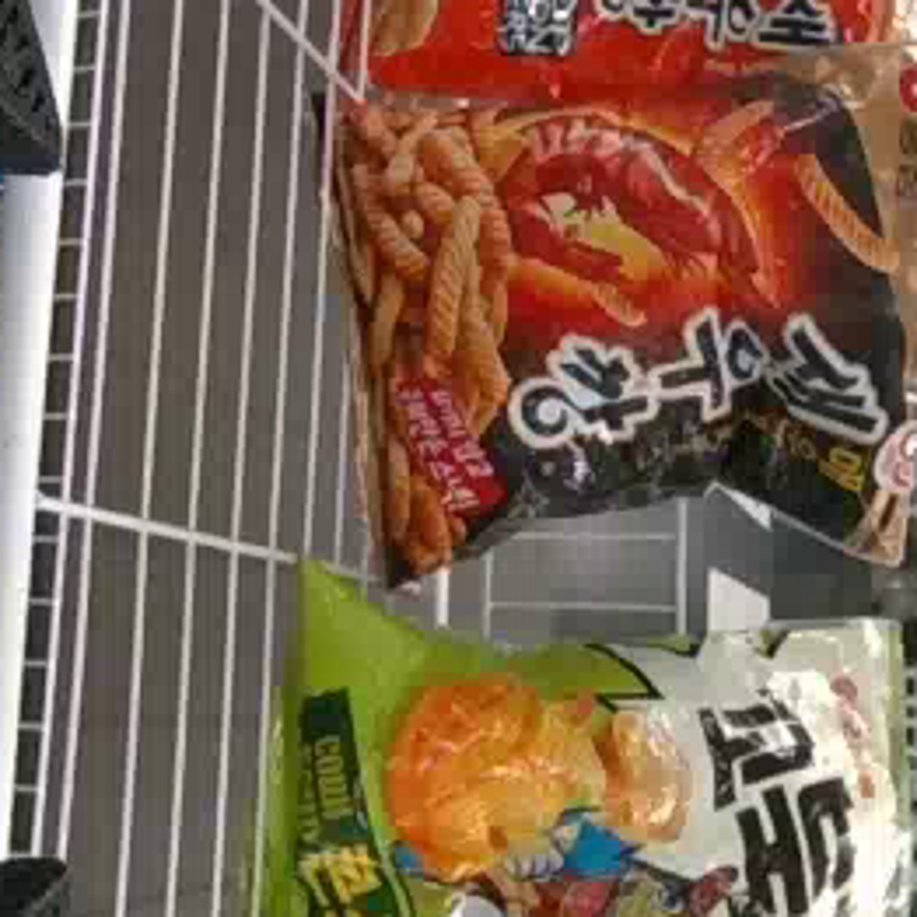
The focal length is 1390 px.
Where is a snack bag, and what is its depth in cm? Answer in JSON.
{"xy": [558, 852], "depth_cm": 41.8}
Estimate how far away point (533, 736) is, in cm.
41.7
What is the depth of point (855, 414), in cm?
44.7
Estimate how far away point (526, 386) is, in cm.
44.3
